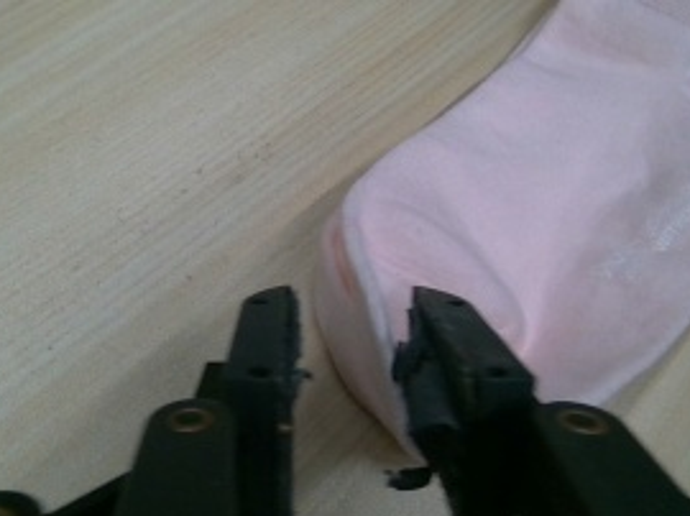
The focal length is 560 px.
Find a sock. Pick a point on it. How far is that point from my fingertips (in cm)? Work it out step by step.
Where the fingertips would meet: at (351, 343), depth ≈ 11.4 cm
Sock: at (581, 231), depth ≈ 13.9 cm
Ahead = object depth − fingertip depth = 13.9 − 11.4 = 2.5 cm
Right of the fingertips ≈ 6.0 cm
Down from the fingertips ≈ -2.6 cm
Distance = √(ahead² + right² + down²) = √(2.5² + 6.0² + (-2.6)²) = 7.0 cm
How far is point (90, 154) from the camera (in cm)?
13.7
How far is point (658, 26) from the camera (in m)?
0.169
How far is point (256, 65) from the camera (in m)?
0.154
